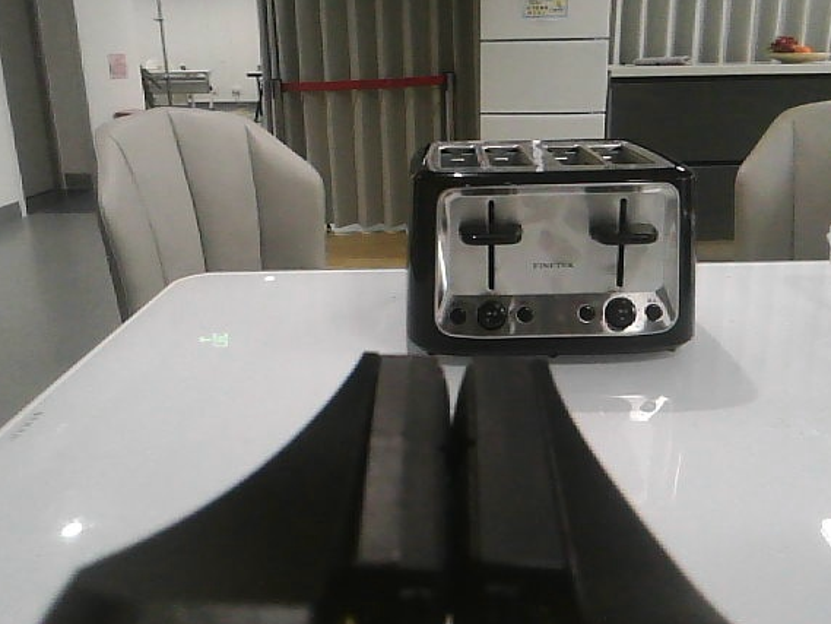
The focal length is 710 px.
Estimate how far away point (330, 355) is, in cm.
67.6
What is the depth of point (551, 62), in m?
2.991
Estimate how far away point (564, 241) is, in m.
0.628
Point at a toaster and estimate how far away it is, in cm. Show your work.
Pixel: (552, 247)
Endpoints: (409, 247), (692, 247)
Span in pixels = 692 - 409 = 283 px
Physical span ≈ 24.8 cm
Distance = focal length · physical span / span in pixels = 710 · 24.8 / 283 = 62.2 cm
